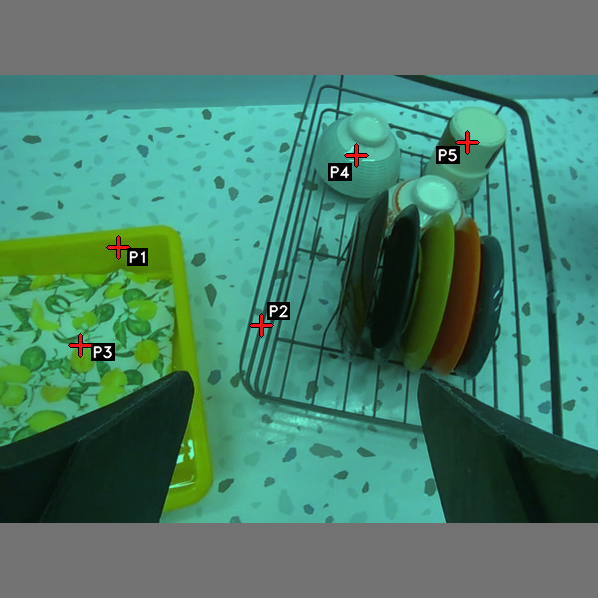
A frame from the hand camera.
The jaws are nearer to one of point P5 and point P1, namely point P1.
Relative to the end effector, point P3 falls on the left.
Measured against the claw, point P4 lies right.
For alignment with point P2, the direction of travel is left.
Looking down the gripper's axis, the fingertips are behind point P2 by 0.185 meters.
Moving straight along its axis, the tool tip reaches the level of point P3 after 0.131 meters.
